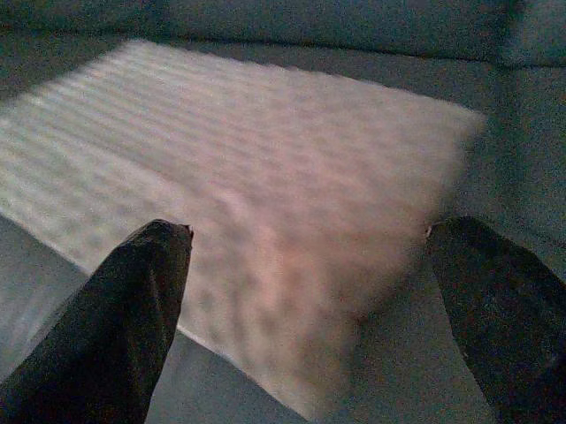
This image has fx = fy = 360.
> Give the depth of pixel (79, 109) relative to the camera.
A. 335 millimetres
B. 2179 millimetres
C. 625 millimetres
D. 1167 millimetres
A
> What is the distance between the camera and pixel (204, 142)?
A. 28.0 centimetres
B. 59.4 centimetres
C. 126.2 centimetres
A
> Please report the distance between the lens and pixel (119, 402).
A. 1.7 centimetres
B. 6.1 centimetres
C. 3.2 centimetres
B
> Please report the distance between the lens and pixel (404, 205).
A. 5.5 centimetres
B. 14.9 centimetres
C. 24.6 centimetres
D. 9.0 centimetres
C
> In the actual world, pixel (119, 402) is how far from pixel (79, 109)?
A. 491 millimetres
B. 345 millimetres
B
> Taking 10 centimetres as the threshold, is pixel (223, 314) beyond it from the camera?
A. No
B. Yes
B
